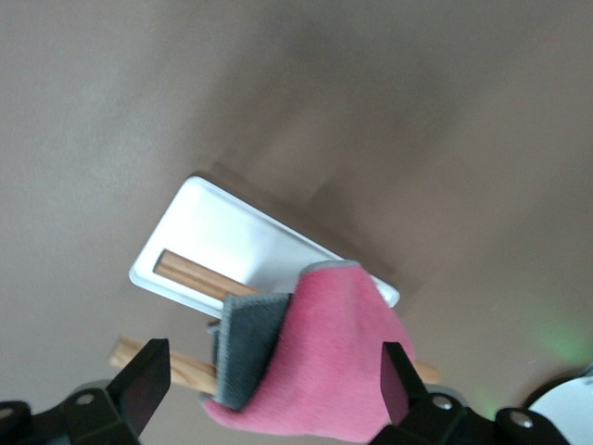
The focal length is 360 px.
If the gripper were to line up with the magenta cloth at 318,389, would it shift left or right? Tell me briefly. Answer: For the magenta cloth at 318,389, it's right.
In the gripper's own coordinates, how far up or down is the magenta cloth at 318,389 from its approach axis? Tell me briefly. Answer: I'd say 4 cm down.
Along the gripper's pointing direction, how far is the fingertip plane from the magenta cloth at 318,389? Tell me briefly. Answer: I'd say 4 cm.
